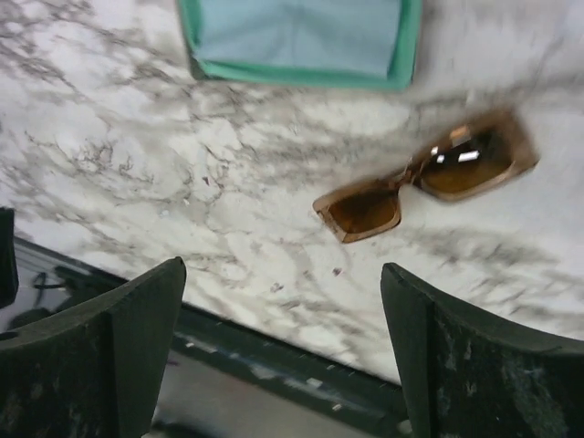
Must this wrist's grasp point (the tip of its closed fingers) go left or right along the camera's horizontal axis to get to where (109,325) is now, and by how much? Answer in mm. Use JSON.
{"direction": "left", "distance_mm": 41}

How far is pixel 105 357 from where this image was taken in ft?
0.288

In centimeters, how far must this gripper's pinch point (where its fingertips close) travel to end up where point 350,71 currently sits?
14.1

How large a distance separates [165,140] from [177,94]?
0.173 ft

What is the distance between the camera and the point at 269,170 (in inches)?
12.06

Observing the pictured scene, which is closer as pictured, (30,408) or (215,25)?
(30,408)

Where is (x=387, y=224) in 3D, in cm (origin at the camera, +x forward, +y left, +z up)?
(25.4, -6.6, -0.2)

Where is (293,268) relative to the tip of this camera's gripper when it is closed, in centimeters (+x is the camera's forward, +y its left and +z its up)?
(21.6, -0.4, -2.8)

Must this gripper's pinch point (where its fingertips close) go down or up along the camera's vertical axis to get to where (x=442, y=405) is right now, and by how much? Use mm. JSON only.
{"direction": "down", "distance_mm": 25}

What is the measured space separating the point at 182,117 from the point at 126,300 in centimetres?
24.9

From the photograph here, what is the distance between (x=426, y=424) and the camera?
9.6 cm

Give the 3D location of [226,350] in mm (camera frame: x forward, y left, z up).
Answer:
(521, 99, -189)

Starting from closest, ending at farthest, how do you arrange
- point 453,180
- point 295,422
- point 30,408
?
point 30,408, point 453,180, point 295,422

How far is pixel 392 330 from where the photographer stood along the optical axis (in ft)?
0.420

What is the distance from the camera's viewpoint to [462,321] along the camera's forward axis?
81mm

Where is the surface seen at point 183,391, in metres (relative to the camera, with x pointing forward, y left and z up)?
(0.651, 0.204, -0.311)

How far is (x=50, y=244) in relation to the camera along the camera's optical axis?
0.586 m

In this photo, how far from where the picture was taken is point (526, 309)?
0.903 ft

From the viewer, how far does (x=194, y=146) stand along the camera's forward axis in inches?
12.90

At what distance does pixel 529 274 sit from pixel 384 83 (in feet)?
0.572

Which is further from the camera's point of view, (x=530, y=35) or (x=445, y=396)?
(x=530, y=35)

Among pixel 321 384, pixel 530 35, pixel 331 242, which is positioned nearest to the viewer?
pixel 530 35

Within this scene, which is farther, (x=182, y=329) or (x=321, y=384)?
(x=182, y=329)

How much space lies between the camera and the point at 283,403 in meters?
0.539

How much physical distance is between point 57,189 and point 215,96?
1.059 feet

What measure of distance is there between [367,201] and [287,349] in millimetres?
277
